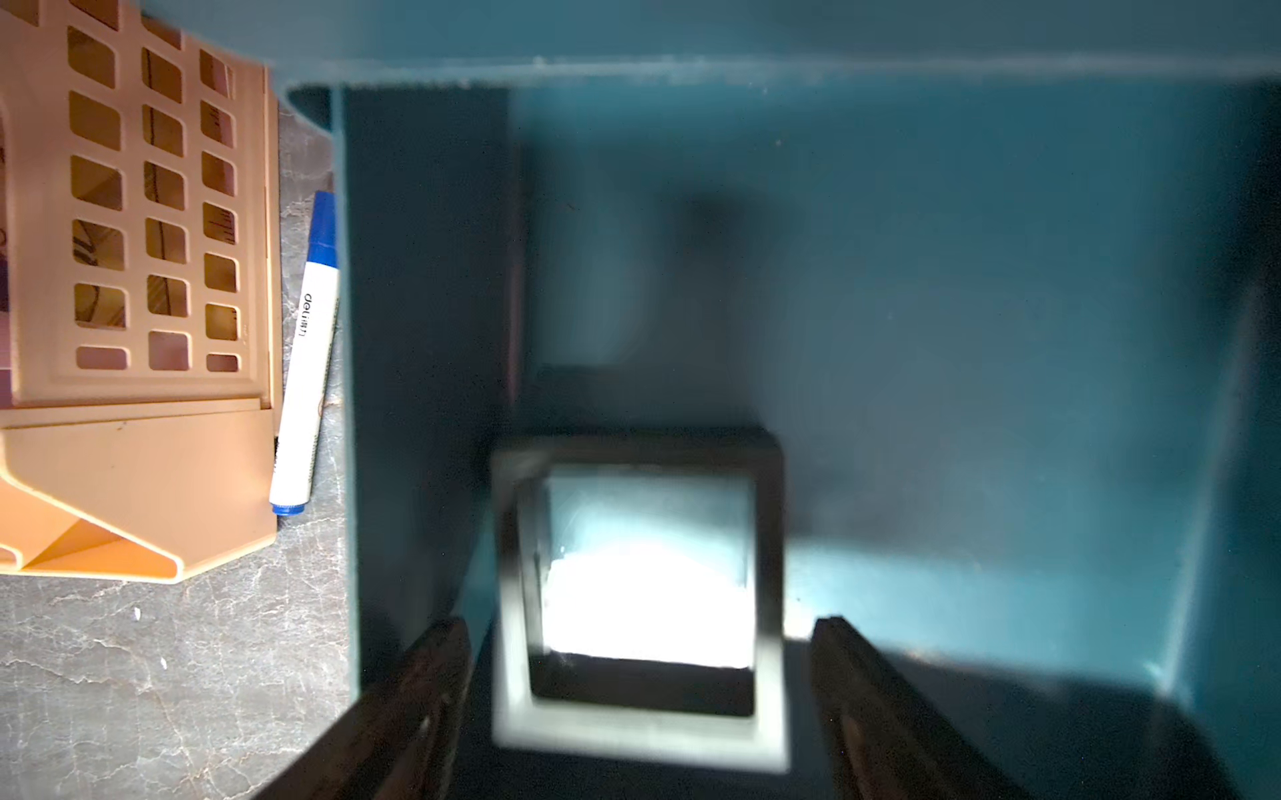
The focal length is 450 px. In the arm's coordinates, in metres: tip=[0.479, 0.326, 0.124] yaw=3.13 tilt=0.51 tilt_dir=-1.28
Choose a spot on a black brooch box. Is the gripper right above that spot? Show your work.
Black brooch box: pixel (638, 595)
Going straight down, the gripper lands at: (653, 587)
Offset right in the image ~ -0.004 m
Offset up in the image ~ -0.002 m
Image right, in the arm's axes = (cos(yaw), sin(yaw)) = (cos(3.13), sin(3.13)) = (-1.000, 0.012)
Image up, in the arm's axes = (-sin(yaw), cos(yaw)) = (-0.012, -1.000)
Move = offset right * image right + offset up * image up = -0.004 * (-1.000, 0.012) + (-0.002) * (-0.012, -1.000) = (0.004, 0.002) m
Goal = tip + move = (0.479, 0.326) + (0.004, 0.002) = (0.483, 0.328) m
Distance to move = sqrt(0.004**2 + 0.002**2) = 0.004 m
Lined up (within 0.02 m)? 0.004 < 0.02, so yes
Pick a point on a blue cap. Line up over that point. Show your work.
Blue cap: pixel (323, 231)
Going straight down, the gripper lands at: (653, 587)
Offset right in the image ~ -0.161 m
Offset up in the image ~ 0.122 m
Image right, in the arm's axes = (cos(yaw), sin(yaw)) = (cos(3.13), sin(3.13)) = (-1.000, 0.012)
Image up, in the arm's axes = (-sin(yaw), cos(yaw)) = (-0.012, -1.000)
Move = offset right * image right + offset up * image up = -0.161 * (-1.000, 0.012) + 0.122 * (-0.012, -1.000) = (0.160, -0.124) m
Goal = tip + move = (0.479, 0.326) + (0.160, -0.124) = (0.639, 0.202) m
Distance to move = sqrt(0.160**2 + (-0.124)**2) = 0.202 m
Lined up already (within 0.02 m)? 0.202 >= 0.02, so no
